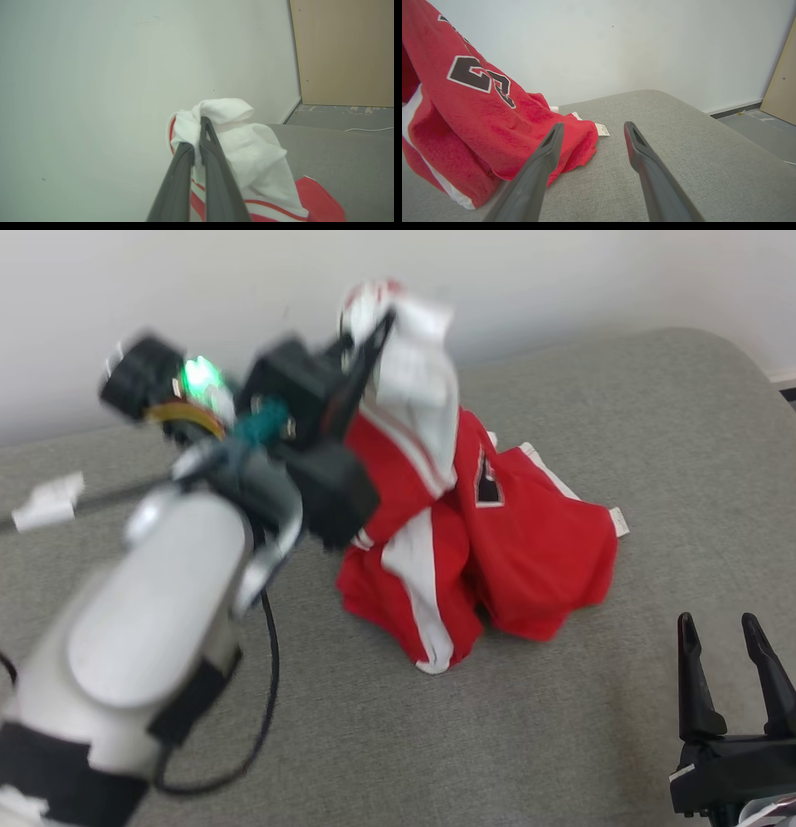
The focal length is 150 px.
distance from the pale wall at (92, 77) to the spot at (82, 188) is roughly 29.4 centimeters
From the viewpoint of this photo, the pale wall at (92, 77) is 39.0 centimeters away.
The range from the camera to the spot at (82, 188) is 38.3 centimeters.
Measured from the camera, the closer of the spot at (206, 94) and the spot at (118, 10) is the spot at (118, 10).
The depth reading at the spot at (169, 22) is 51.9 centimeters.
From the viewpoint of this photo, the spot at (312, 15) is 90.1 centimeters away.
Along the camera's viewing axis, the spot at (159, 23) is 49.8 centimeters out.
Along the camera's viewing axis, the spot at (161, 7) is 49.8 centimeters out.
